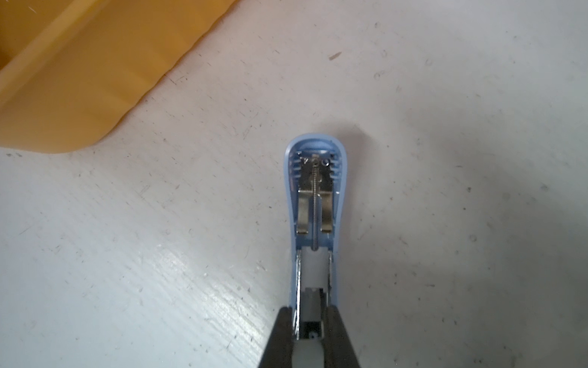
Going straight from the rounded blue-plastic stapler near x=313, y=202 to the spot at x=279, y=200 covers 3 centimetres.
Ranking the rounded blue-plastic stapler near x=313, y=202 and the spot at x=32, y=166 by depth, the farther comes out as the spot at x=32, y=166.
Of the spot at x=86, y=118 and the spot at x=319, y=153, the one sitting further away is the spot at x=86, y=118.
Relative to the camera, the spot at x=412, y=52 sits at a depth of 15 centimetres.
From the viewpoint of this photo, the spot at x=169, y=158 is 16 centimetres away.
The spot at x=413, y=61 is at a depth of 15 centimetres.
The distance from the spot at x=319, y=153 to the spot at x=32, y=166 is 18 centimetres.
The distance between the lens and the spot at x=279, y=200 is 15 centimetres.
